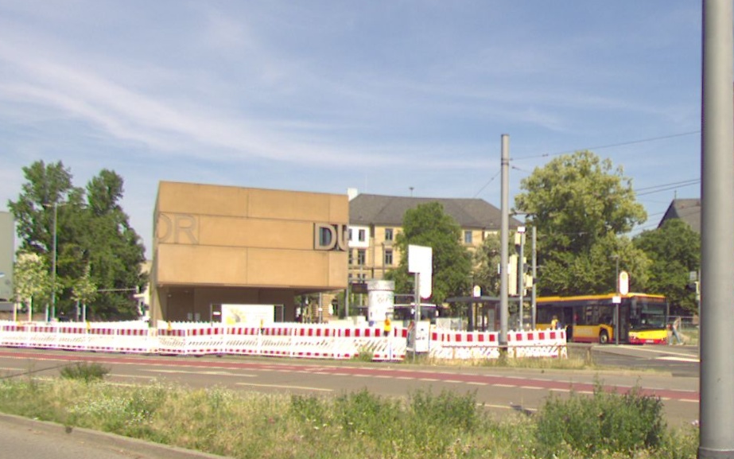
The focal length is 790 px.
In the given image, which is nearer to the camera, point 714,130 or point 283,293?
point 714,130

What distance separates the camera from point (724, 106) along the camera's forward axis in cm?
606

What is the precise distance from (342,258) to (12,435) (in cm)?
3136

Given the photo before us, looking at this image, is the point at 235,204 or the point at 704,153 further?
the point at 235,204

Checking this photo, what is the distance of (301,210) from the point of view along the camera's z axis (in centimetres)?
4068

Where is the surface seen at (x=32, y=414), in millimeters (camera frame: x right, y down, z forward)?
(-4136, 2266, 10319)

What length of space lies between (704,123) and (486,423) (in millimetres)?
4388

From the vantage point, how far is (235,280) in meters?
39.5

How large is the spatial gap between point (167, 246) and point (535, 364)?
22.0 meters

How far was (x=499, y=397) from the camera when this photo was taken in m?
14.9

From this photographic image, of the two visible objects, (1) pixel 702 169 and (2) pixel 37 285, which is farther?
(2) pixel 37 285

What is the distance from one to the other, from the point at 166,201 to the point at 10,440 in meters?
30.1

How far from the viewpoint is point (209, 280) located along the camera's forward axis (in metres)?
39.2

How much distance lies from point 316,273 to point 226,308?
4710 mm

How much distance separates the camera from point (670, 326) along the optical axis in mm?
50609

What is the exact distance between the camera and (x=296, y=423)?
9.31m

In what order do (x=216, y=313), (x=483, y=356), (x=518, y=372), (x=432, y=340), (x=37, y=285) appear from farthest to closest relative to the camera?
(x=37, y=285) > (x=216, y=313) > (x=483, y=356) > (x=432, y=340) > (x=518, y=372)

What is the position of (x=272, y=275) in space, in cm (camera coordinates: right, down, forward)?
(-458, 225, 3996)

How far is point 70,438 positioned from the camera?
30.1 ft

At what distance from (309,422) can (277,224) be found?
30.9m

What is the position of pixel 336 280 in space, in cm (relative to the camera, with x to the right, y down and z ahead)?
(-148, 255, 4081)

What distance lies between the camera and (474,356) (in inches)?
1089

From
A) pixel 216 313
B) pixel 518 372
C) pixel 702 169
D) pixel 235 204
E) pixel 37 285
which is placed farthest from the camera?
pixel 37 285
